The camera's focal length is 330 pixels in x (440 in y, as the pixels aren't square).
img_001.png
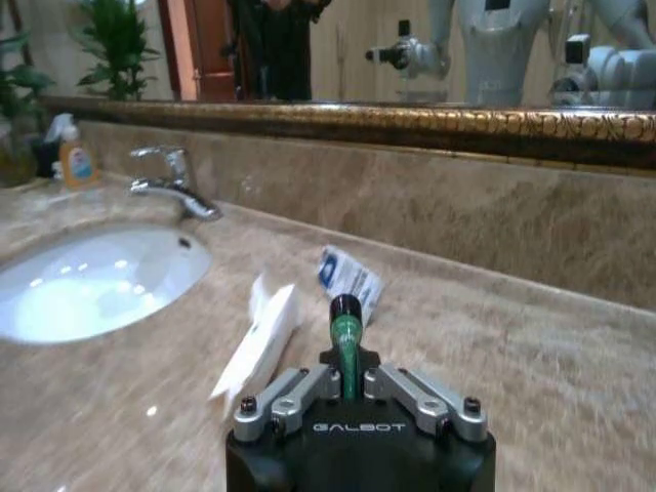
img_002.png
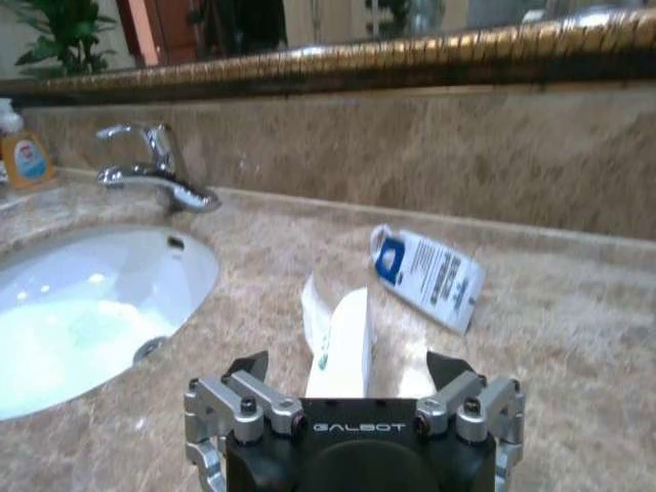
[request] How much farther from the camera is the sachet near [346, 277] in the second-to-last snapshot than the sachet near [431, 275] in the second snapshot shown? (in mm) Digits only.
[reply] 127
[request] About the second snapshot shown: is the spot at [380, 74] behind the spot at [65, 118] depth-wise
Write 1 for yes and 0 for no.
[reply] 0
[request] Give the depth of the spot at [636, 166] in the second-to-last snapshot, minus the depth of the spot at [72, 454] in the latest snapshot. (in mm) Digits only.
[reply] 105
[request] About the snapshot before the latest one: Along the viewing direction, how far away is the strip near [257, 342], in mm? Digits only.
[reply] 351
